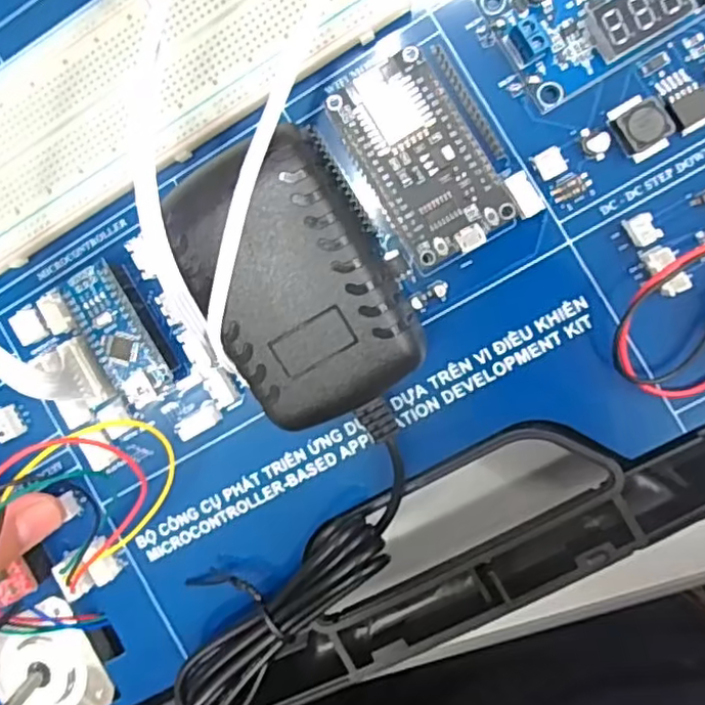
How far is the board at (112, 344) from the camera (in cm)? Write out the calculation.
Edges: (80, 272), (156, 401)
Physical size: about 4.8 cm
Size in pixels = sqrt((156 - 80)^2 + (401 - 272)^2) = 150 px
Focal length: about 650 px
Distance from the camera = focal length * physical size / size in pixels = 650 * 4.8 / 150 = 20.8 cm
